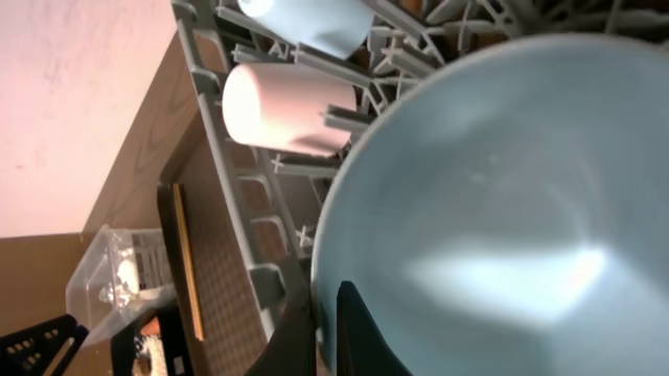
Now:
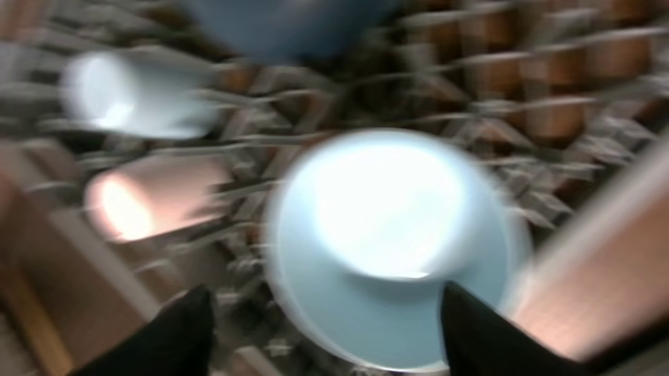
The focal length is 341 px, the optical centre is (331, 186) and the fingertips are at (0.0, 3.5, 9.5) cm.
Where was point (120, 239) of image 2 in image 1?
[233, 141]
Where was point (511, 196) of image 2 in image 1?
out of view
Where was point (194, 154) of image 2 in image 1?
[323, 68]
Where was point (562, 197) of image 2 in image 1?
out of view
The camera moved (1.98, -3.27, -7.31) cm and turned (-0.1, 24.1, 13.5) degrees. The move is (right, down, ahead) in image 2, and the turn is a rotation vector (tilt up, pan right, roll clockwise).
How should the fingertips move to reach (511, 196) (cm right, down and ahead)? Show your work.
Same point in image 1: out of view, so can't triangulate
Estimated depth: about 25.4 cm
Right of the camera: about 13.6 cm
Down from the camera: about 0.8 cm
Offset = (right, down, depth) - fingertips = (13.6, 0.8, 25.4) - (0.0, 3.5, 9.5) = (13.6, -2.7, 15.9) cm
Would closing now pinch that exact spot? no
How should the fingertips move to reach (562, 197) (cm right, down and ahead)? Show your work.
Same point in image 1: out of view, so can't triangulate
Estimated depth: about 24.3 cm
Right of the camera: about 16.7 cm
Down from the camera: about 0.8 cm
Offset = (right, down, depth) - fingertips = (16.7, 0.8, 24.3) - (0.0, 3.5, 9.5) = (16.7, -2.7, 14.8) cm
Would closing now pinch that exact spot? no
